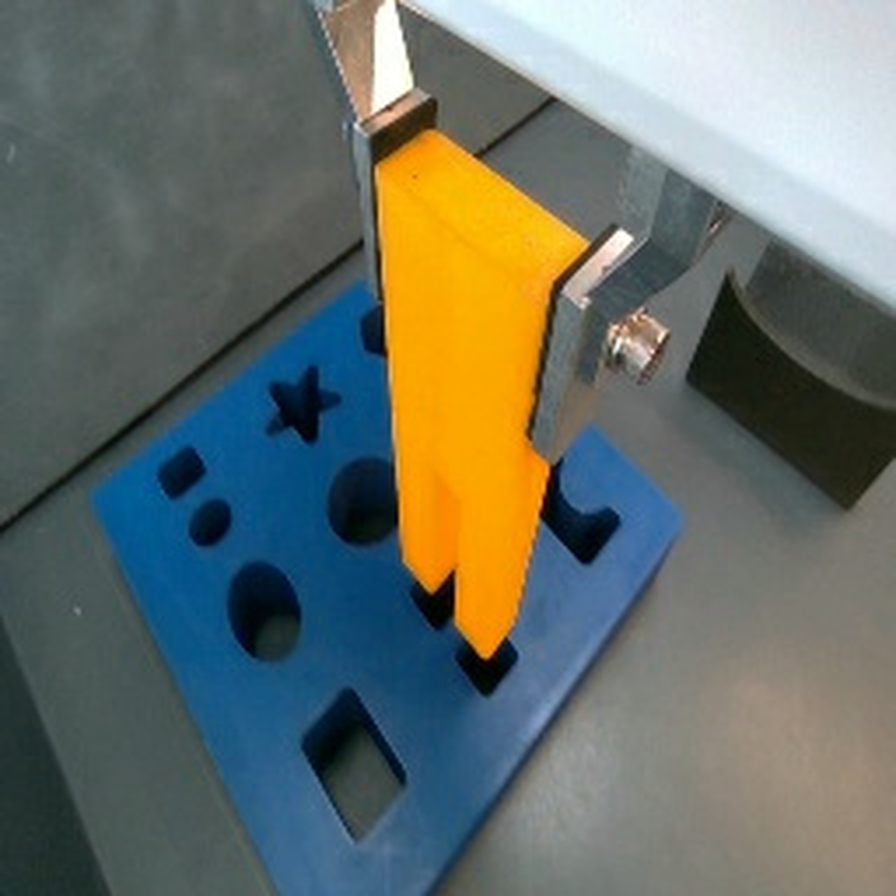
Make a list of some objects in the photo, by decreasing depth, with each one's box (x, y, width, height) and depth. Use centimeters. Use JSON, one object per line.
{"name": "black curved block", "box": [686, 276, 210, 232], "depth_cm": 32.8}
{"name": "blue board with holes", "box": [94, 287, 585, 605], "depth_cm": 28.3}

